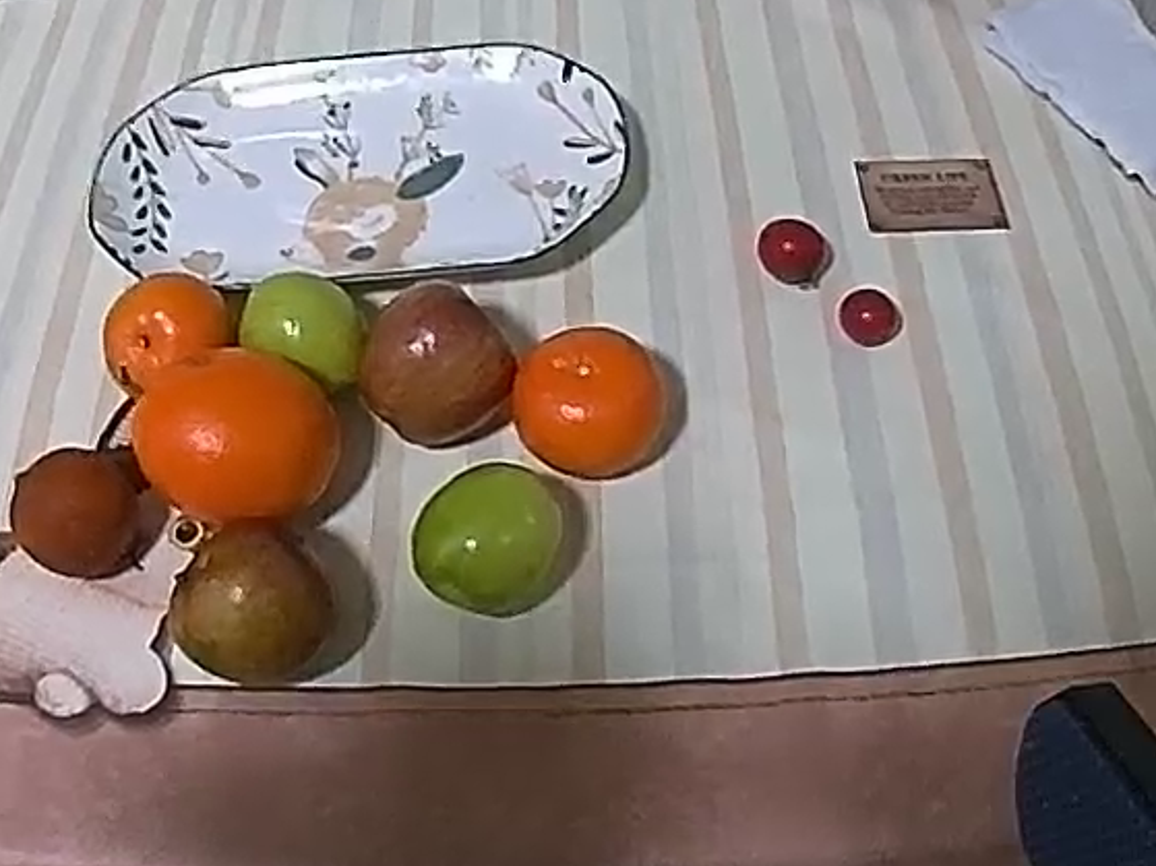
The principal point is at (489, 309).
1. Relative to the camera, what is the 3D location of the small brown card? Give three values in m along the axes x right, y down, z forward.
(0.227, -0.067, 0.613)
